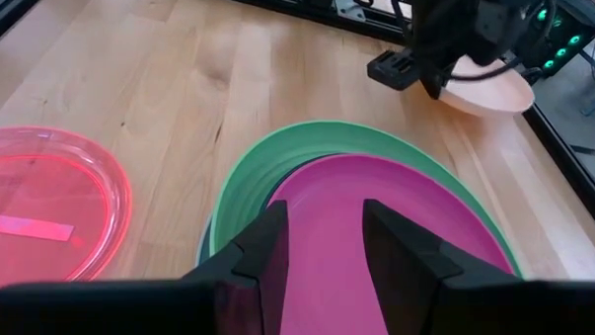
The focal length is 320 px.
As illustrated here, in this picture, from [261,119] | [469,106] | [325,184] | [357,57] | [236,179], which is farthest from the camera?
[357,57]

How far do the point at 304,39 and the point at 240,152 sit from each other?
0.863 ft

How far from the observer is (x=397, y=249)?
78 mm

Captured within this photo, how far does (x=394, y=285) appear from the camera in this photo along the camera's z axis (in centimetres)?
8.1

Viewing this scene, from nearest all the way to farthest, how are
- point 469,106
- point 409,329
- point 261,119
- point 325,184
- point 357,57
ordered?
point 409,329, point 325,184, point 261,119, point 469,106, point 357,57

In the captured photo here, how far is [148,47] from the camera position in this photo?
1.243 ft

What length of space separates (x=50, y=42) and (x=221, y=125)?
210mm

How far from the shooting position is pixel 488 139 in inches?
18.05

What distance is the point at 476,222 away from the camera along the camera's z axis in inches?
10.75

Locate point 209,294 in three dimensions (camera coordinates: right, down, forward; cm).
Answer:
(-1.0, 1.4, 3.5)

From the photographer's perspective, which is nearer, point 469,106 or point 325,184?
point 325,184

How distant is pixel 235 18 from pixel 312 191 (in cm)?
33.5

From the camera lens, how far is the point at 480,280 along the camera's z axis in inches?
2.33

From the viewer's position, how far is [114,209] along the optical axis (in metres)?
0.25

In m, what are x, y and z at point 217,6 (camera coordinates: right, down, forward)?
(-0.122, -0.246, 0.484)

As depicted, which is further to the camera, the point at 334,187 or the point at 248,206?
the point at 334,187

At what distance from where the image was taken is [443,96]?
43.4 centimetres

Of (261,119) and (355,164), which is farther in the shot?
(261,119)

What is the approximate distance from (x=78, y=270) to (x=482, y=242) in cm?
30.7

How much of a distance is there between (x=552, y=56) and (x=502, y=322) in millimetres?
4061

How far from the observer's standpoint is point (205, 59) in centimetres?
39.5

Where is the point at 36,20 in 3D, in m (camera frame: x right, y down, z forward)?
(-0.299, -0.168, 0.357)

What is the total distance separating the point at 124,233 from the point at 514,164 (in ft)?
1.56
